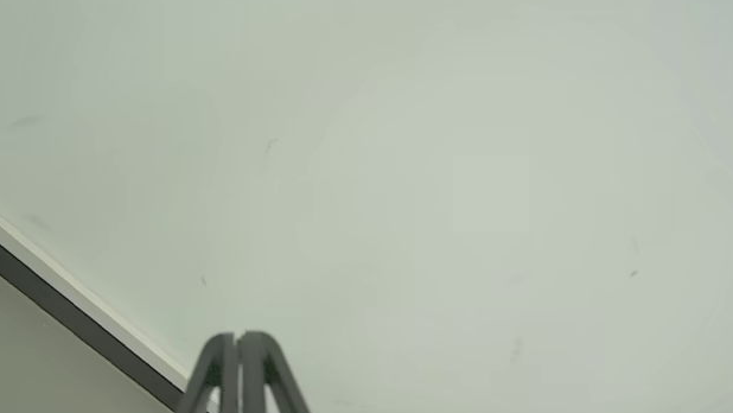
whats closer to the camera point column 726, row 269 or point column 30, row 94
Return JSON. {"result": "point column 30, row 94"}
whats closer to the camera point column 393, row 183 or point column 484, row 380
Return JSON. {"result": "point column 393, row 183"}
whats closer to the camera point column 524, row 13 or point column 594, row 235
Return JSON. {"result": "point column 524, row 13"}
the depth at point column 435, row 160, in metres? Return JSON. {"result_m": 0.686}
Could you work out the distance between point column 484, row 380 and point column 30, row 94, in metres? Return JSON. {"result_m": 0.681}
